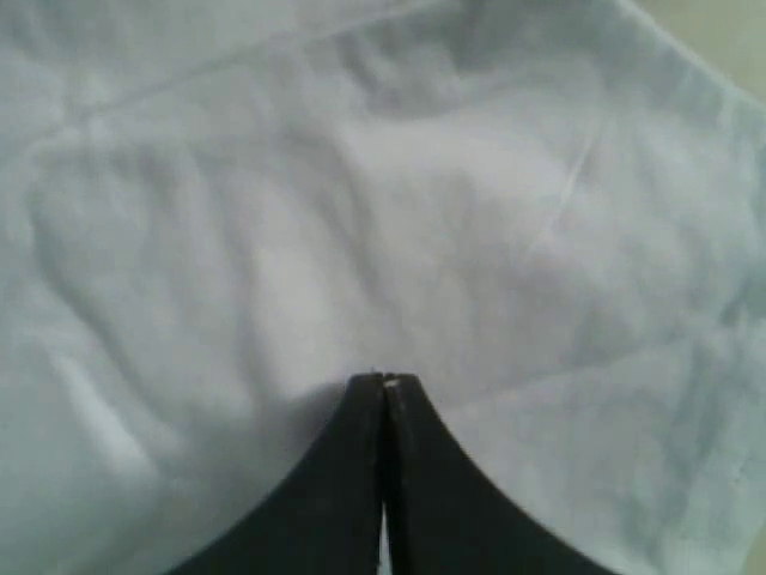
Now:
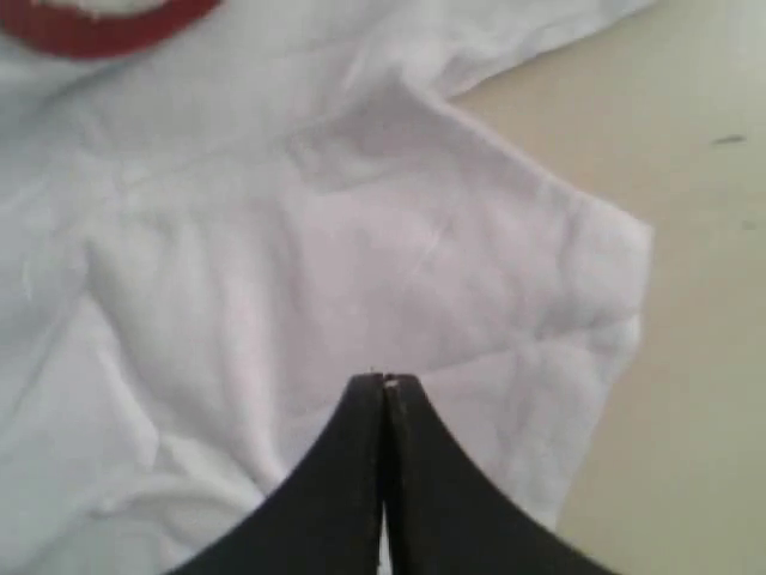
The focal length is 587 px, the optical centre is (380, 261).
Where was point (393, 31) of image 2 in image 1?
out of view
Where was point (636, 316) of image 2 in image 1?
out of view
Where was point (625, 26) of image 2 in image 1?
out of view
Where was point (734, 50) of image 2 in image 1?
out of view
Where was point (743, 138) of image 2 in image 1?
out of view
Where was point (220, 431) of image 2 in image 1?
hidden
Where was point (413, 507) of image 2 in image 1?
on the gripper
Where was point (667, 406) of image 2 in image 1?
out of view
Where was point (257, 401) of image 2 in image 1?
hidden
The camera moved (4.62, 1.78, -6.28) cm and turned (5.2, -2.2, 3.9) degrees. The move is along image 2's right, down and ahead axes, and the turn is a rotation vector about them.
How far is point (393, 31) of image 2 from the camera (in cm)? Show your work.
Same point in image 1: out of view, so can't triangulate
Depth: about 18.9 cm
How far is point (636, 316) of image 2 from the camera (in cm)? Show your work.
Same point in image 1: out of view, so can't triangulate
Depth: about 21.5 cm
